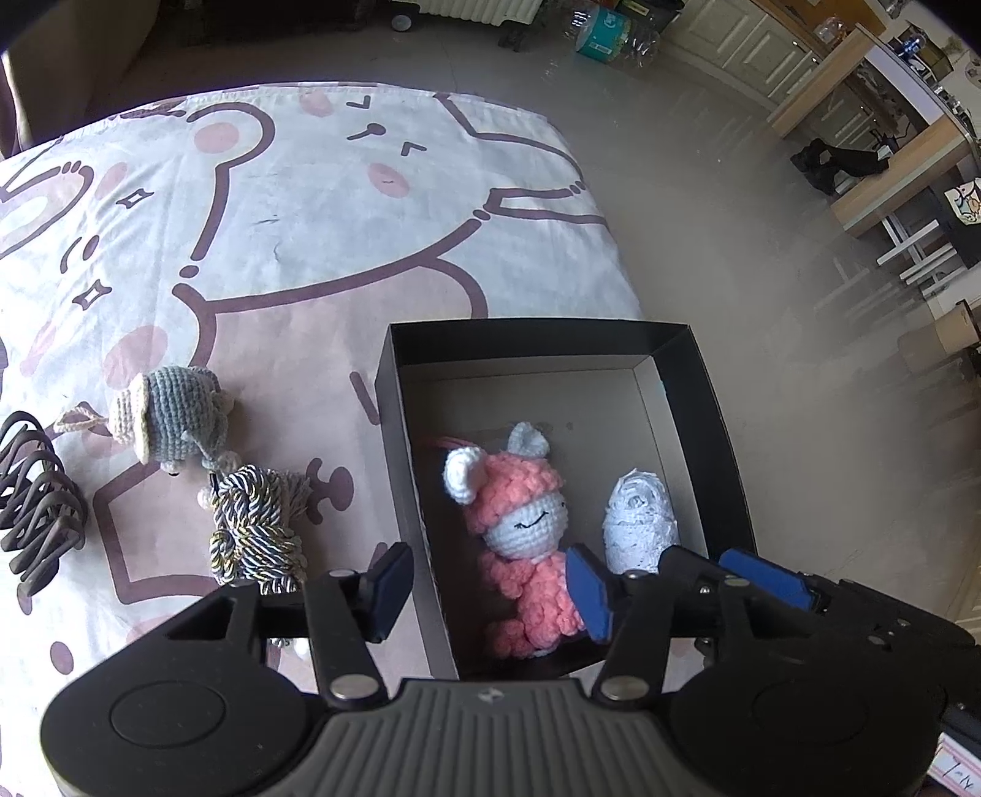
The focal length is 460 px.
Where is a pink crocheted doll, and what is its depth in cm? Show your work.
Pixel: (509, 493)
Edges: (495, 454), (551, 651)
Apparent size = sqrt((551 - 495)**2 + (651 - 454)**2) = 205 px
Real size ~ 10.5 cm
Distance = focal length * real size / apparent size = 460 * 10.5 / 205 = 23.6 cm
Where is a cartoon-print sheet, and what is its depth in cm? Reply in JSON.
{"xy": [253, 233], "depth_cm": 27.2}
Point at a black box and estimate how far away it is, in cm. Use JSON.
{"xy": [618, 396], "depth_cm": 32.7}
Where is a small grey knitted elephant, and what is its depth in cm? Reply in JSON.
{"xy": [171, 413], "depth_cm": 18.2}
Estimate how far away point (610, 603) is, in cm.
9.5
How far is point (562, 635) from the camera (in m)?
0.215
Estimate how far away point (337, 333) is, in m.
0.271
